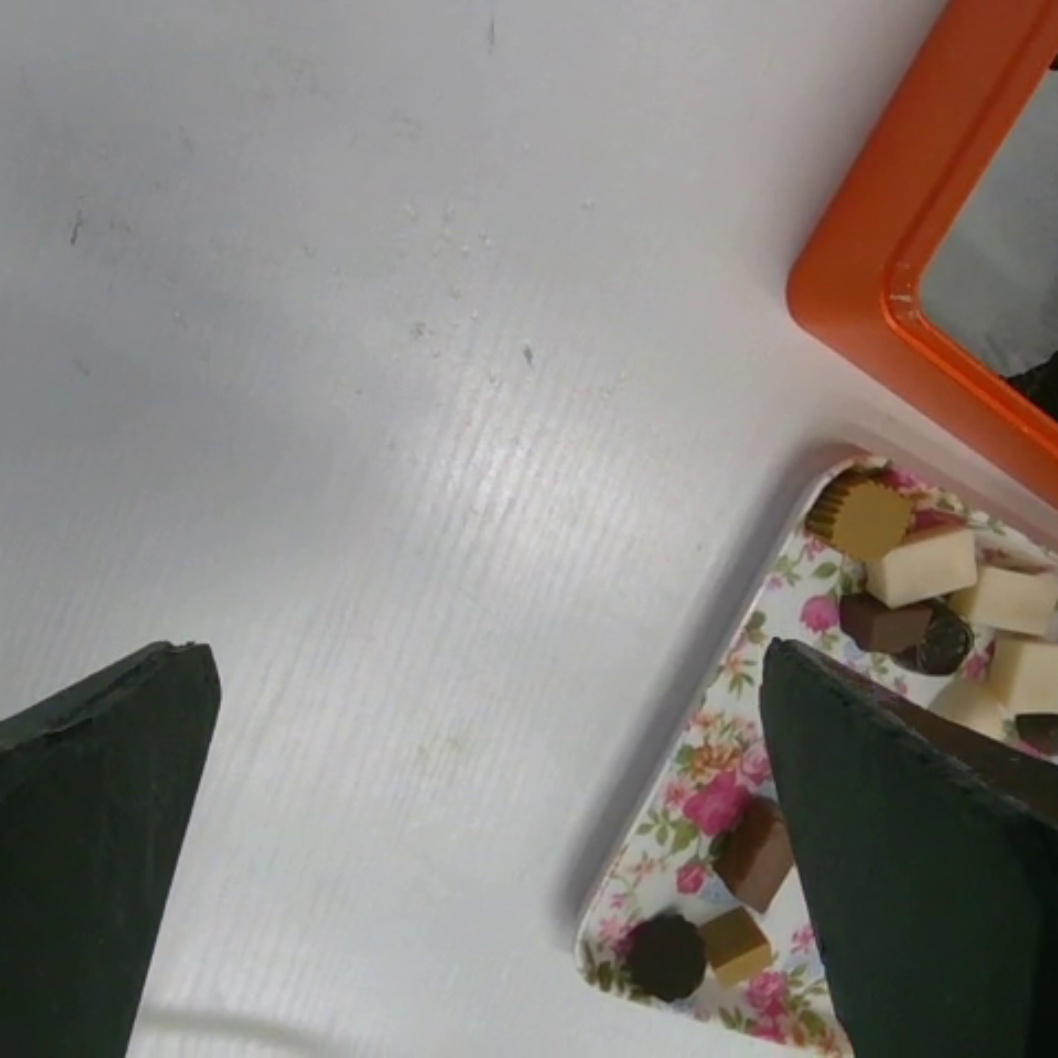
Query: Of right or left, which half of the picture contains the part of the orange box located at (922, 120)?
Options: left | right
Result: right
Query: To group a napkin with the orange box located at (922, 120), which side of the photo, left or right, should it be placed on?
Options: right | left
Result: right
